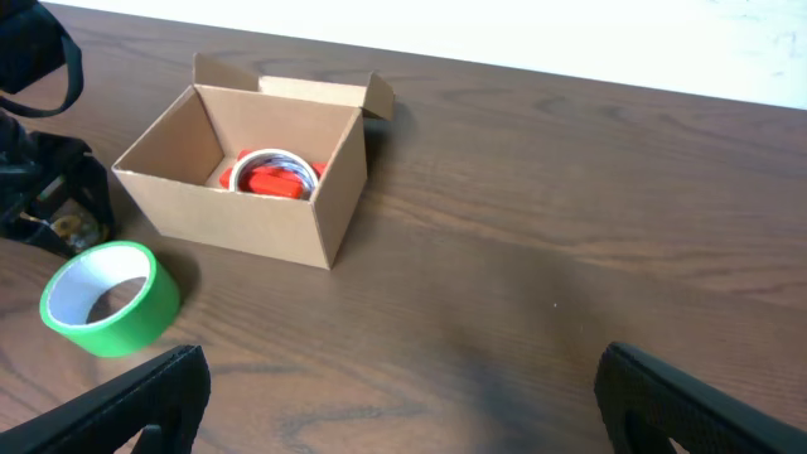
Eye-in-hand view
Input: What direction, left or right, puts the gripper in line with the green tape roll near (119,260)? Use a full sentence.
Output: To center on the green tape roll near (119,260), the arm must translate left.
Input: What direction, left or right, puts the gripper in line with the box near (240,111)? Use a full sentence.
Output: To bring the tool in line with the box near (240,111), nudge it left.
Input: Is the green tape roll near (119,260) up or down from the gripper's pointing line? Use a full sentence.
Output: To aim directly at the green tape roll near (119,260), the end effector must shift, in its own frame, down.
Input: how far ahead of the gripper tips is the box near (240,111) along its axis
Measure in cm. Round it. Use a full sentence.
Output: Along the tool axis, the box near (240,111) sits beyond the tool tip by 38 cm.
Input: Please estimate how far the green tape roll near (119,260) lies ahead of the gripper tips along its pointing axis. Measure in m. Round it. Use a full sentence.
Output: The along-axis distance from the fingertips to the green tape roll near (119,260) works out to 0.25 m.
